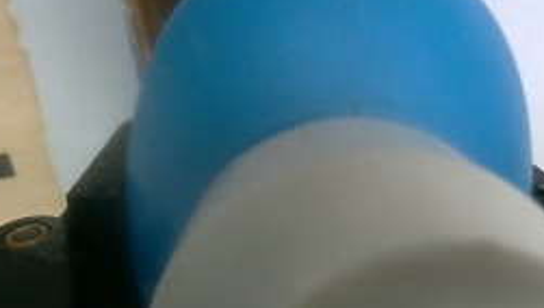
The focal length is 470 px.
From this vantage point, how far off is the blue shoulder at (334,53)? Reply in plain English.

In this image, the depth of the blue shoulder at (334,53) is roughly 73 mm.

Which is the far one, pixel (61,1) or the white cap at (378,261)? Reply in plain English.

Of pixel (61,1) and the white cap at (378,261), the more distant from the viewpoint is pixel (61,1).

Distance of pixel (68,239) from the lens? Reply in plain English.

Pixel (68,239) appears at a camera distance of 80 mm.

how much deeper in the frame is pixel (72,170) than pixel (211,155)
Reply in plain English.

Relative to pixel (211,155), pixel (72,170) is further back by 309 mm.

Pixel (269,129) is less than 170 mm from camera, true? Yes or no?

Yes

